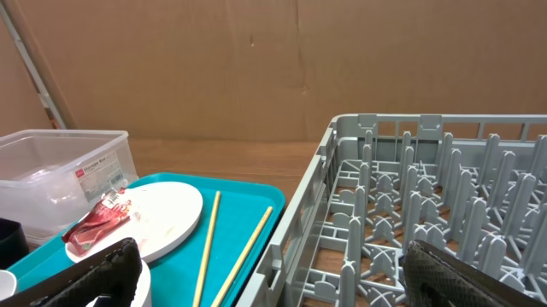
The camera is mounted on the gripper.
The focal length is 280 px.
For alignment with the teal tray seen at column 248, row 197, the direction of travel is left.
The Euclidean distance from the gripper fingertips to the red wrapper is 0.399 meters.
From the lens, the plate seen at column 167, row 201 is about 0.455 meters away.
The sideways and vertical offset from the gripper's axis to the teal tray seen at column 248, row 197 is 0.039 meters to the left and 0.184 meters down.
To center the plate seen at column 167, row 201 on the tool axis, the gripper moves 0.172 meters to the left and 0.191 meters down.
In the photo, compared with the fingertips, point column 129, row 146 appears higher.
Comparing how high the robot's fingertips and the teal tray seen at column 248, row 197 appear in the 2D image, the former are lower.
